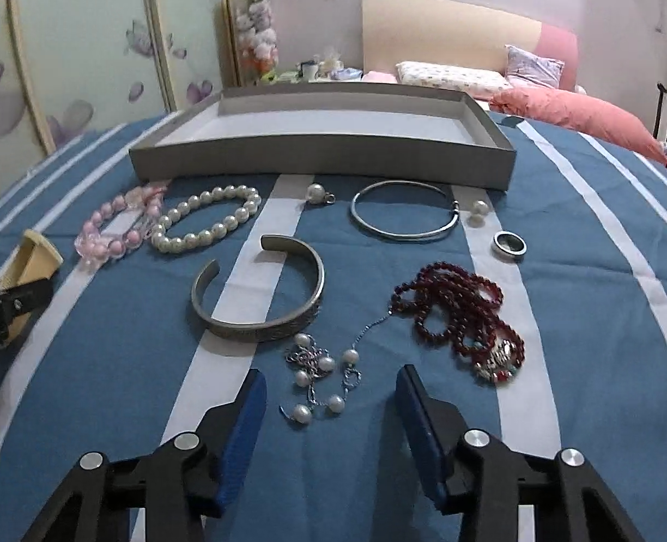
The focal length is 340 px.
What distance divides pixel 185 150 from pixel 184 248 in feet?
0.356

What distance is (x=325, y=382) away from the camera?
12.7 centimetres

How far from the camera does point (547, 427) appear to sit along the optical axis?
0.104 metres

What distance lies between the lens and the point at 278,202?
0.225m

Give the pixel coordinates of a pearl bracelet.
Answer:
(207, 218)

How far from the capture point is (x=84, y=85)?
0.825 metres

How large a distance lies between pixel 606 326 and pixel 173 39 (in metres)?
1.888

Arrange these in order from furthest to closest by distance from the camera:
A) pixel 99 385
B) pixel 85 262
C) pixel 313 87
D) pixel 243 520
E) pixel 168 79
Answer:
1. pixel 168 79
2. pixel 313 87
3. pixel 85 262
4. pixel 99 385
5. pixel 243 520

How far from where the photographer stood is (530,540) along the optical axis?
0.071 m

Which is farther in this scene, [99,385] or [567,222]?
[567,222]

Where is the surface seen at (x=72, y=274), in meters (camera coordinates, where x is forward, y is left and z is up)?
(0.185, 0.183, 0.000)

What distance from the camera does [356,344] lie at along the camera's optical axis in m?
0.139

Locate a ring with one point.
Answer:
(510, 244)

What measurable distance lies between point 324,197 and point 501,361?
14.9 cm

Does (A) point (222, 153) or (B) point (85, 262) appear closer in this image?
(B) point (85, 262)

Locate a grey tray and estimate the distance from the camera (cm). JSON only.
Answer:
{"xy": [322, 160], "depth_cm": 24.1}

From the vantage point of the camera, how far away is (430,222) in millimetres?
202

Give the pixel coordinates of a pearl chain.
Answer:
(326,363)

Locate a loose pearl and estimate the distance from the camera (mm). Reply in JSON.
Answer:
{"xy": [316, 193], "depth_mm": 217}

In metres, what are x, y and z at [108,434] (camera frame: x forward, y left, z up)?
(0.107, 0.097, -0.068)

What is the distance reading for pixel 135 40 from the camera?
1020 millimetres

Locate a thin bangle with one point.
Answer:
(404, 209)
